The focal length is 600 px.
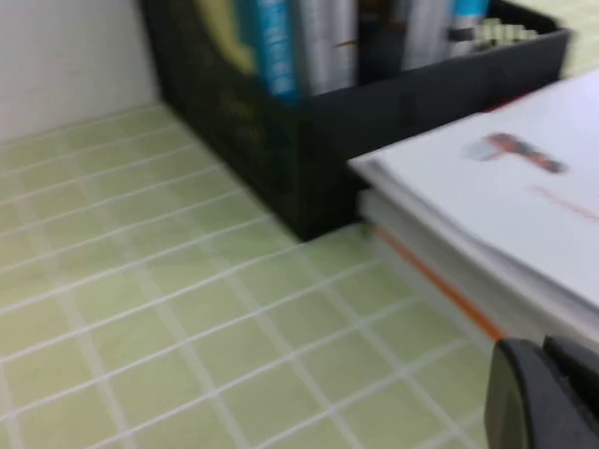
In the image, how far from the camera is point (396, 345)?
1.175ft

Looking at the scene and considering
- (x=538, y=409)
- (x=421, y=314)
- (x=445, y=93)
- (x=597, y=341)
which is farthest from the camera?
(x=445, y=93)

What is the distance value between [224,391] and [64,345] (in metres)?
0.104

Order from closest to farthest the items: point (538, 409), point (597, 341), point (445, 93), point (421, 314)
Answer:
point (538, 409), point (597, 341), point (421, 314), point (445, 93)

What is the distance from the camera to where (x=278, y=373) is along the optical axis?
34.3cm

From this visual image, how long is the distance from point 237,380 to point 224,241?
0.405ft

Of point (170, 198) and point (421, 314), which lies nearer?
point (421, 314)

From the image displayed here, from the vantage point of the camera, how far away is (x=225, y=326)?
1.217 feet

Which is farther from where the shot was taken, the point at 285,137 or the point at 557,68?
the point at 557,68

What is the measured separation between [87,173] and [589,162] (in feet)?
1.251

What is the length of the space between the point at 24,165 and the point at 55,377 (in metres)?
0.245

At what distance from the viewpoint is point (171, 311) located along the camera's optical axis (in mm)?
381

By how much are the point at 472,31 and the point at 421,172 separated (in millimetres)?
114

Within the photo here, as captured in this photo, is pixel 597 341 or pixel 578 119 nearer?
pixel 597 341

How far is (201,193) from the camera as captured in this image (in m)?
0.484

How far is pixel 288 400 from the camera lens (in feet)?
1.076

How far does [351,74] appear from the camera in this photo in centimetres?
44.4

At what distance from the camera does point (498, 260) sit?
32.2cm

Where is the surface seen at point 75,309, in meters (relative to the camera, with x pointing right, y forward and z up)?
(-0.141, 0.384, -0.054)

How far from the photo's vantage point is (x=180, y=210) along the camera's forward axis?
466 millimetres

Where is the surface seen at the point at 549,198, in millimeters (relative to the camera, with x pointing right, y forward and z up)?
(147, 357, 15)

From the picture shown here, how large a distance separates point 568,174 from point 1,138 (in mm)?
476

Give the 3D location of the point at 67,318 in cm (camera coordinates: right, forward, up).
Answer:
(-14.4, 37.8, -5.9)
